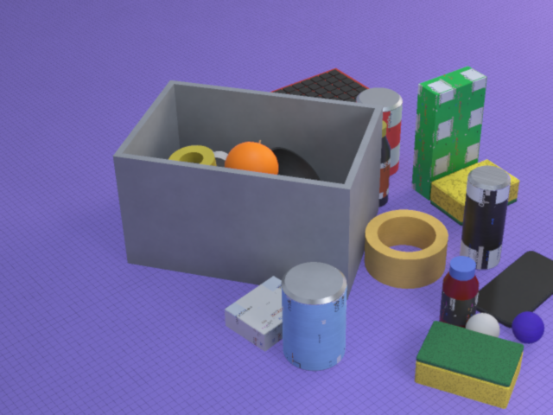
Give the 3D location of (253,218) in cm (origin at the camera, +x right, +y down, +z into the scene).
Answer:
(-2.8, 1.3, 125.6)

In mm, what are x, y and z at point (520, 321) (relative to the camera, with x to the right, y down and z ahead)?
(288, 134, 1201)

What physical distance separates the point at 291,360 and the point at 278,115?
1.196 ft

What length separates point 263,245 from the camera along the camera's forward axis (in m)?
1.276

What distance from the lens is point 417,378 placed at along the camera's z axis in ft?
3.810

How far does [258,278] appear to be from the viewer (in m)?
1.311

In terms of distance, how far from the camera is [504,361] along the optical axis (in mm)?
1137

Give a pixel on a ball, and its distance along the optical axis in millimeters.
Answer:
(528,328), 1194 millimeters

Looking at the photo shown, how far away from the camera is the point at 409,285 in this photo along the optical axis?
4.270 ft

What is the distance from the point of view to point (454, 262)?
1199 millimetres

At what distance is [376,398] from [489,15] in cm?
103.4

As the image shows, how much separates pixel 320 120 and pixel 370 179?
4.44 inches

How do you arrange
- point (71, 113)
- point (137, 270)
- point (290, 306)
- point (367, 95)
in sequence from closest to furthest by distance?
point (290, 306) → point (137, 270) → point (367, 95) → point (71, 113)

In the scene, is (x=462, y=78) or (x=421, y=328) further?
(x=462, y=78)

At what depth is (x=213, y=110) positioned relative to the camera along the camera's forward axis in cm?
141.4

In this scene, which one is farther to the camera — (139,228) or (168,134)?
(168,134)

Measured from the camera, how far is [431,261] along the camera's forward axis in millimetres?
1288

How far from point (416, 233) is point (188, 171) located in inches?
12.85
